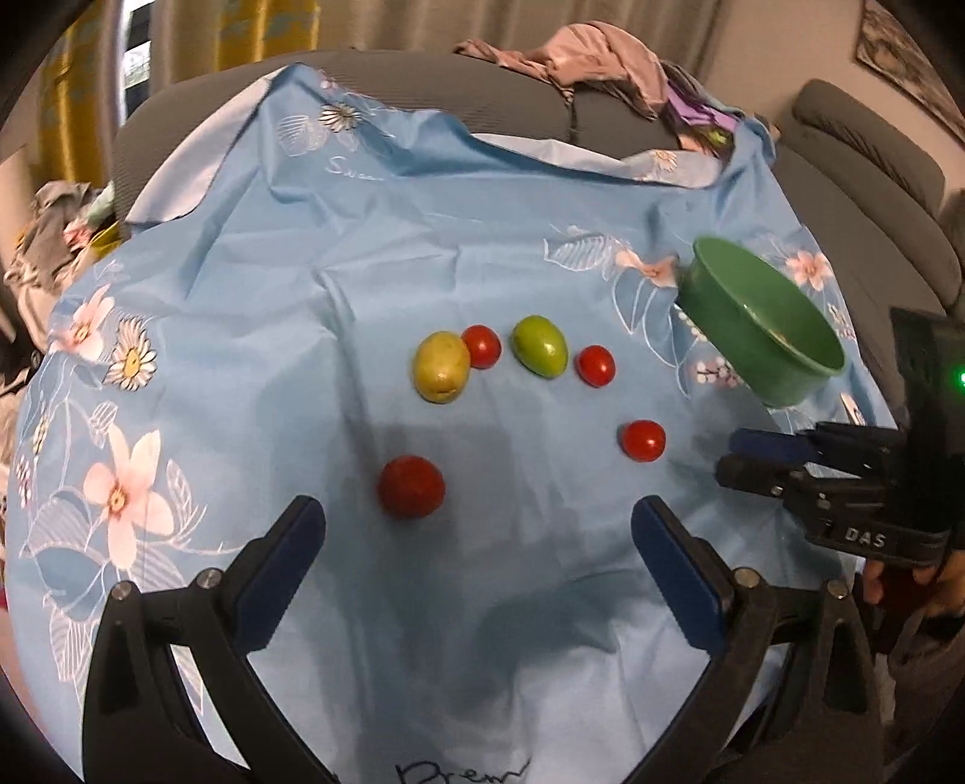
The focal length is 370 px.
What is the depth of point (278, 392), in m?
0.191
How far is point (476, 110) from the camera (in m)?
0.443
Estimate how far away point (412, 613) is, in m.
0.143
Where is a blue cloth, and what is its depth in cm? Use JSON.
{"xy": [226, 368], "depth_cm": 19.3}
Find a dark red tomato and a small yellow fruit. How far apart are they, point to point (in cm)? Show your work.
Dark red tomato: at (594, 363), depth: about 24.4 cm
Small yellow fruit: at (440, 366), depth: about 20.7 cm
Offset across the image: about 10.0 cm
Depth offset = 24.4 - 20.7 = 3.7 cm
Total distance = sqrt(offset across the image^2 + depth offset^2) = sqrt(10.0^2 + 3.7^2) = 10.7 cm
